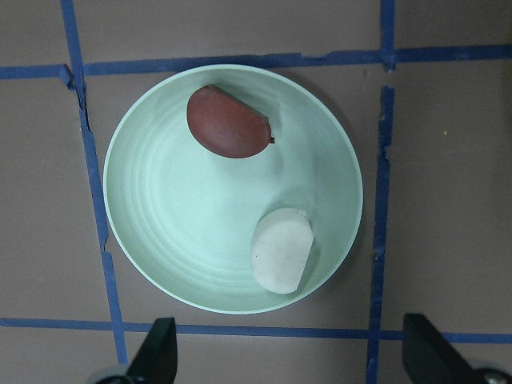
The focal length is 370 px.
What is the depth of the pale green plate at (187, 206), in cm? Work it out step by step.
True size ≈ 19.8 cm
Edge pixels: (104, 189), (362, 189)
Apparent size = 362 − 104 = 258 px
Distance = focal length × true size ÷ apparent size = 370 × 19.8 ÷ 258 = 28.4 cm
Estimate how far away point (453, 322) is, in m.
0.325
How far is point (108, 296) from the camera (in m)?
0.351
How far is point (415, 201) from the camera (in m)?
0.299
